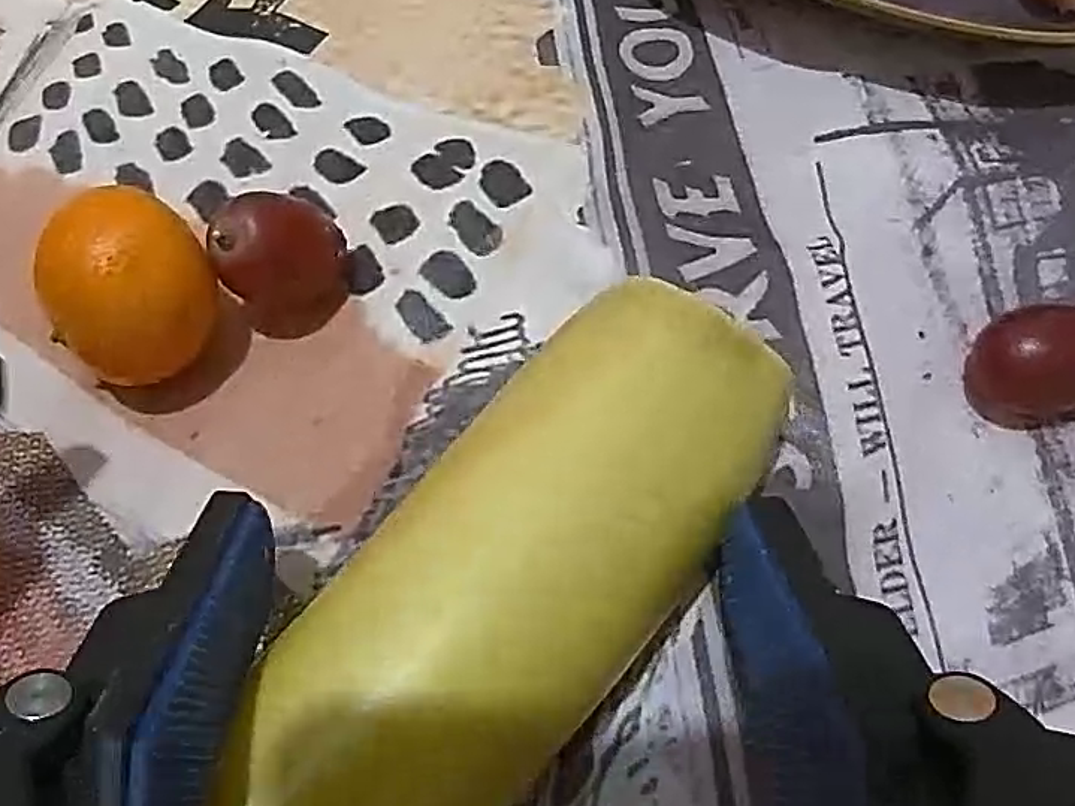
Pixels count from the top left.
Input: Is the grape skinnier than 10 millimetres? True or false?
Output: false
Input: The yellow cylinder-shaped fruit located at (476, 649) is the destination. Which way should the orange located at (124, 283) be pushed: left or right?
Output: right
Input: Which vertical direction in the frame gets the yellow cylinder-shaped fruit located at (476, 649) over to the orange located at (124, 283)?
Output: up
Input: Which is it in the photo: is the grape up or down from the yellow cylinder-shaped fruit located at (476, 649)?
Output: up
